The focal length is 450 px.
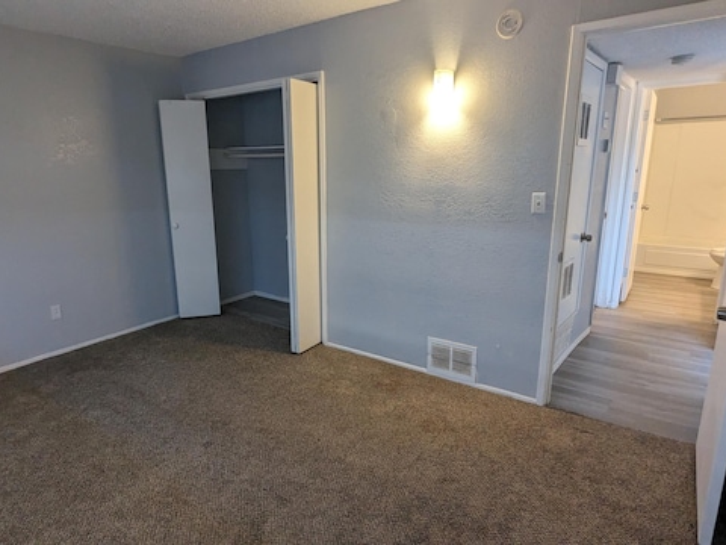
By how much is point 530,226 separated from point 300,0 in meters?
1.89

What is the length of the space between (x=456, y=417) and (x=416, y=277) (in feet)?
3.06

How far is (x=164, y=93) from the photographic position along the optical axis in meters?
3.89

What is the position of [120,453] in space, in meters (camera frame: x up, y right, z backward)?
(-0.93, -1.25, -2.24)

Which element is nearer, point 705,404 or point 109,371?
point 705,404

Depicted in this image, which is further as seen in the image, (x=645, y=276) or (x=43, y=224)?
(x=645, y=276)

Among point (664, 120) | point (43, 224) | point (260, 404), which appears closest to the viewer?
point (260, 404)

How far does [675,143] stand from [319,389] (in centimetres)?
597

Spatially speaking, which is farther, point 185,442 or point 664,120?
point 664,120

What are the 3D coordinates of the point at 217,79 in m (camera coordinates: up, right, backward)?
(1.65, -1.25, -3.78)

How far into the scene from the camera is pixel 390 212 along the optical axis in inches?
122

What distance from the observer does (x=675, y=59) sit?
3376 mm

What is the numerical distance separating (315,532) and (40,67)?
3.50m

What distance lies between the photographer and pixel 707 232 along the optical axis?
6231 millimetres

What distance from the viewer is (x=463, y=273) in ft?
9.52

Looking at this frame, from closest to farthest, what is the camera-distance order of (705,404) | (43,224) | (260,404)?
(705,404) < (260,404) < (43,224)

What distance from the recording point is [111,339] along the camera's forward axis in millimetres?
3700

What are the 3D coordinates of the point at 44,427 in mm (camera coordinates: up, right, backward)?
(-875, -1798, -2428)

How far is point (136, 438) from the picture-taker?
2364 mm

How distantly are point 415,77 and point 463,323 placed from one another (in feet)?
5.15

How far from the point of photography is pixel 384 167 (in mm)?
3044

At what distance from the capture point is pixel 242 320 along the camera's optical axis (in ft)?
13.9

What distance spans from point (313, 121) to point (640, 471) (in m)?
2.82
